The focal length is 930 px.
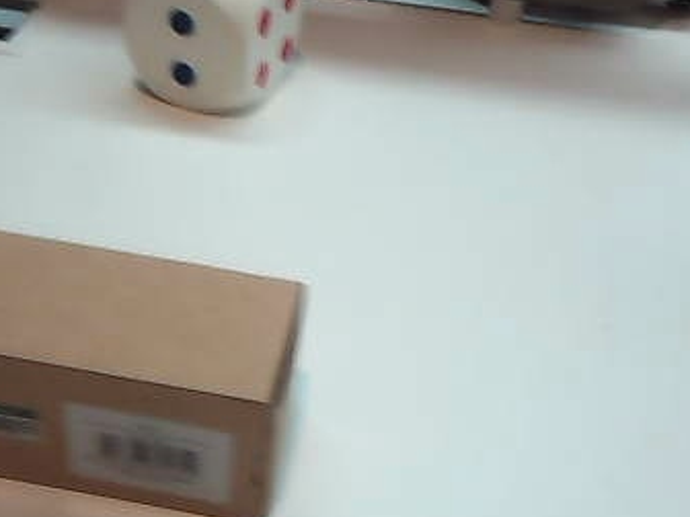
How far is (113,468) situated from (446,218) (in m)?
0.238

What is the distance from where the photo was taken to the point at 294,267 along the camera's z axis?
1.504 ft

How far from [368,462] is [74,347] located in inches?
5.07

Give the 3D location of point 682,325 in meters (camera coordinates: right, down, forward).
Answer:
(0.162, 0.032, 0.458)

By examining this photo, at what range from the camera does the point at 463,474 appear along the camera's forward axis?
0.372 metres

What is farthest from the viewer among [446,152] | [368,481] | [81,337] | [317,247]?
[446,152]

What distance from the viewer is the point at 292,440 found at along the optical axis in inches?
14.82

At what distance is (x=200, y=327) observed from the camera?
0.326 meters

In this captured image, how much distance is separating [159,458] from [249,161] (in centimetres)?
23.4

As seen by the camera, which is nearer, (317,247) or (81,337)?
(81,337)

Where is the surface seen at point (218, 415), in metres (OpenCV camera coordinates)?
(-0.042, 0.052, 0.308)

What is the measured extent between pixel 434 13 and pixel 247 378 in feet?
1.475

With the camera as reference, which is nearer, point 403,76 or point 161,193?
point 161,193

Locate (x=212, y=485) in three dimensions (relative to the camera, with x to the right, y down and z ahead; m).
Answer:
(-0.047, 0.081, 0.331)

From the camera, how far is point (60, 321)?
32.0 cm

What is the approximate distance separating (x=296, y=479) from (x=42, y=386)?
107 mm

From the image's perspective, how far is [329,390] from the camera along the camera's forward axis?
15.72 inches

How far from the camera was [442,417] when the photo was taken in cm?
39.5

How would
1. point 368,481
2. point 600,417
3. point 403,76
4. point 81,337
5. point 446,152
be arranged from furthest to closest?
1. point 403,76
2. point 446,152
3. point 600,417
4. point 368,481
5. point 81,337

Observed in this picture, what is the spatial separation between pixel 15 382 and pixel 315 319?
0.155m

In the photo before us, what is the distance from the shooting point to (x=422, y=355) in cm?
42.1

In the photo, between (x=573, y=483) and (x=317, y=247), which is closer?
(x=573, y=483)

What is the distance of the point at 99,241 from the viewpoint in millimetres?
457
